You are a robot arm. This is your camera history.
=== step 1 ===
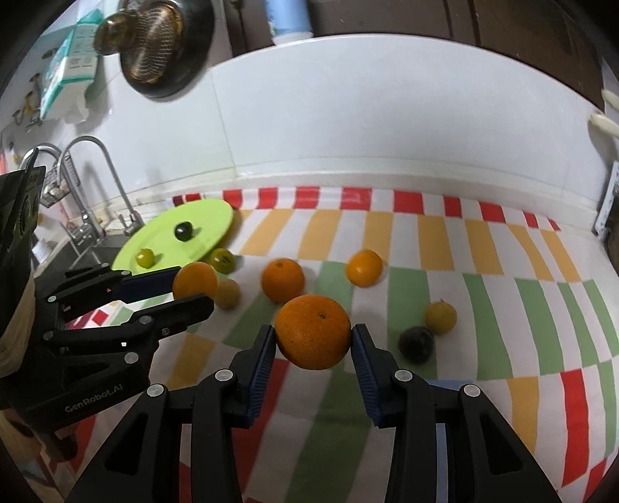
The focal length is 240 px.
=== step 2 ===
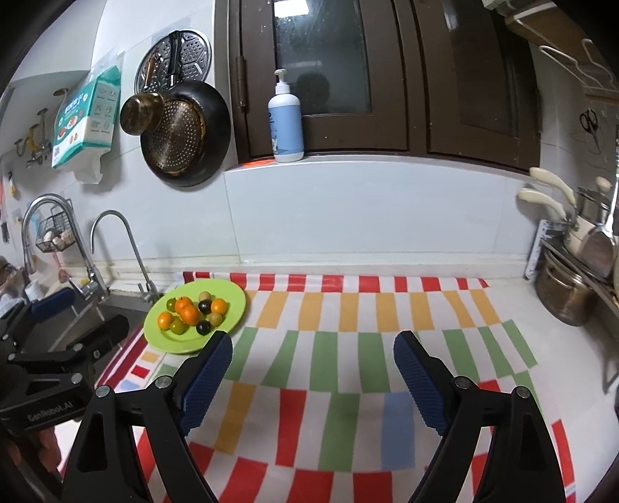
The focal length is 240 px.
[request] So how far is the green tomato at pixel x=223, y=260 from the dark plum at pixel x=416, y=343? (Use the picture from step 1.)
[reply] 7.9 in
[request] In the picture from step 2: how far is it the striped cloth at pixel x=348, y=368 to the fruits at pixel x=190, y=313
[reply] 11.2 in
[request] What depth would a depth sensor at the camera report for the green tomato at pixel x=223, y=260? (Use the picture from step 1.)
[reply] 9.5 in
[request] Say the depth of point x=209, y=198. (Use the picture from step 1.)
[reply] 15.5 in
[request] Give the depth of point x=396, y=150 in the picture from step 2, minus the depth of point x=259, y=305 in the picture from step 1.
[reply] 8.5 in
